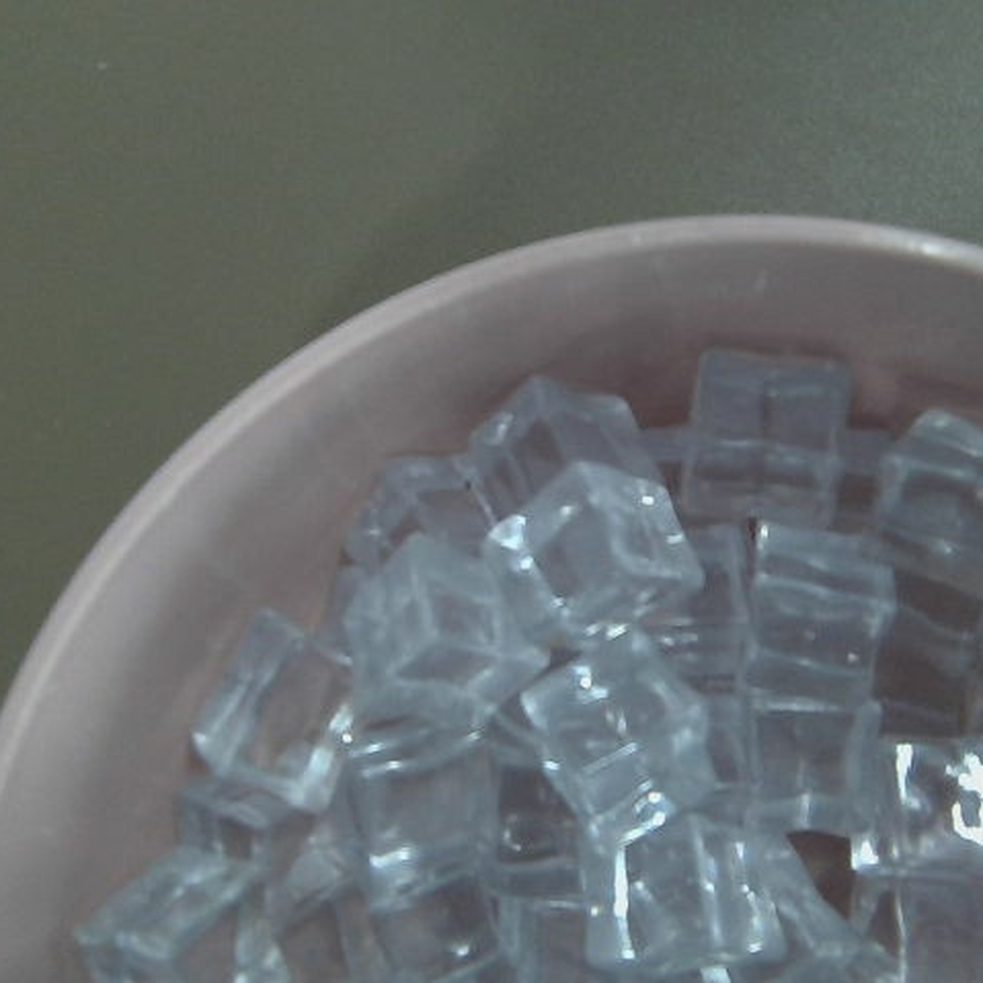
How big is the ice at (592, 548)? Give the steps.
Real size ≈ 3.0 cm
Opposite edges: (502, 594), (671, 509)
Size in the image = √((671 − 502)² + (594 − 509)²) = 189 px
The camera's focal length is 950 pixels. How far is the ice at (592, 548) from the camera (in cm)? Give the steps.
Depth = focal length × real size / size in the image = 950 × 3.0 / 189 = 15.1 cm
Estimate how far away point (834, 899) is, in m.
0.159
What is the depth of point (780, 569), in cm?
15.2
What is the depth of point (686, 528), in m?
0.152
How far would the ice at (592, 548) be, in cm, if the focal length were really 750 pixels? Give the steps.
Depth = focal length × real size / size in the image = 750 × 3.0 / 189 = 11.9 cm
